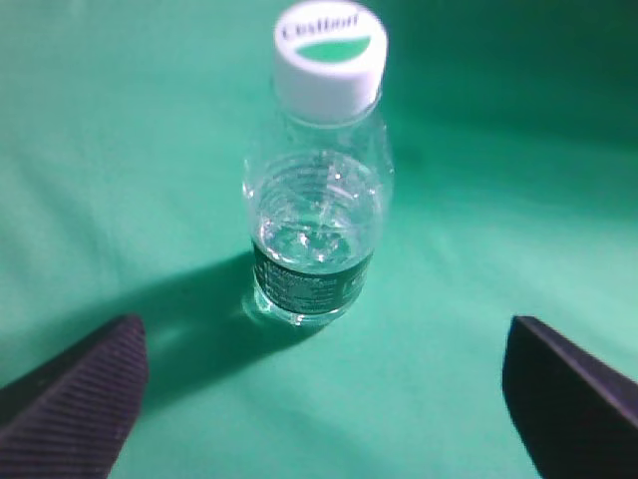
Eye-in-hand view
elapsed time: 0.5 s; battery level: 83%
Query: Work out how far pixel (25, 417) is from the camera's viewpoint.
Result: 75mm
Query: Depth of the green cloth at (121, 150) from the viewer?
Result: 335mm
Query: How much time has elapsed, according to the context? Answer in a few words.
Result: 0.5 s
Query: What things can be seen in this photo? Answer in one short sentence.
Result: A clear plastic bottle with a cap stands on a green surface, between two dark gripper fingers.
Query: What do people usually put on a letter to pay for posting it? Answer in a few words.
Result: A postage stamp
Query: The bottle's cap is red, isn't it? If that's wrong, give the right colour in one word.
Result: White
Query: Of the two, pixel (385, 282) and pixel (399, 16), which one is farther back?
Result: pixel (399, 16)
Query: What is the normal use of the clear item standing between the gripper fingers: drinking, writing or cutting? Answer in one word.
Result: Drinking
